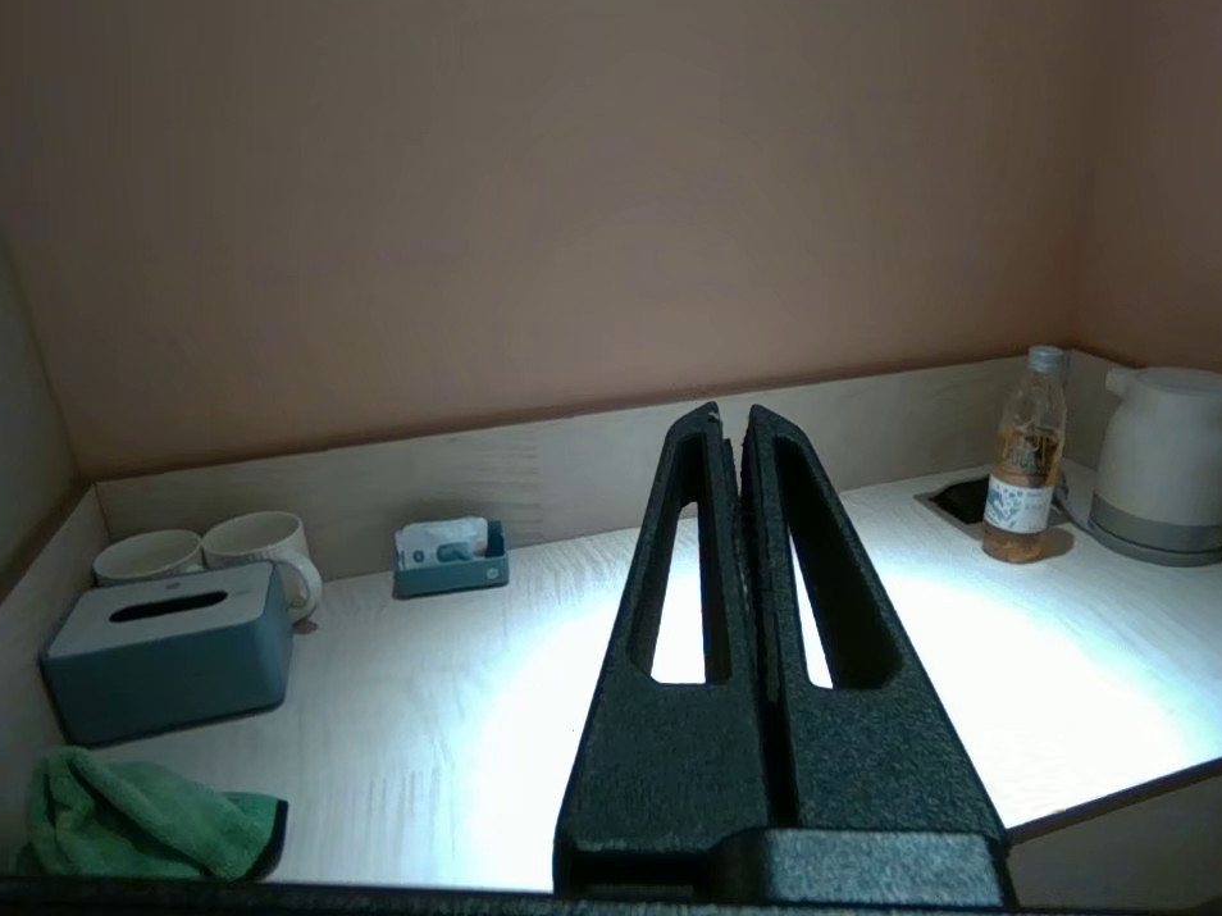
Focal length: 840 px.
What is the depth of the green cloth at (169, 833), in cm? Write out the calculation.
Physical size: about 14.3 cm
Edge pixels: (27, 805), (262, 852)
Size in pixels = sqrt((262 - 27)^2 + (852 - 805)^2) = 240 px
Distance = focal length * physical size / size in pixels = 840 * 14.3 / 240 = 50.0 cm
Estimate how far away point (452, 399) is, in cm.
89.0
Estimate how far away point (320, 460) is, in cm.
84.9
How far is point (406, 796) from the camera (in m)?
0.613
